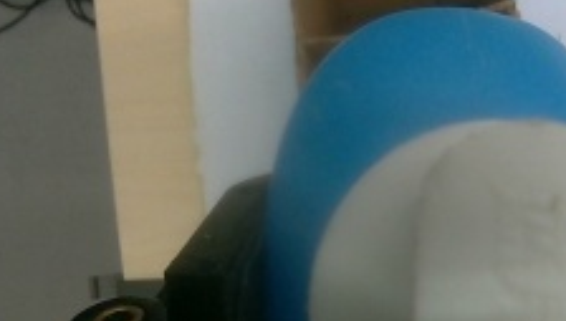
| straight-line distance the white cap at (493, 294) to the surface at (72, 77) | 118.9 centimeters |
| front-most of the surface at (499, 243), the surface at (29, 112) | the surface at (499, 243) |
| viewer distance to the surface at (59, 1) | 115.6 centimeters |
| distance from the surface at (499, 243) to the surface at (198, 314) | 4.0 centimeters |
| closest between the surface at (233, 152) and the white cap at (493, 294) | the white cap at (493, 294) |
| extra depth of the surface at (34, 54) over the surface at (198, 314) | 110.0 centimeters |
| the surface at (72, 77) depth estimate | 115.0 centimeters |
| dist the surface at (233, 152) to the surface at (34, 54) | 89.1 centimeters |
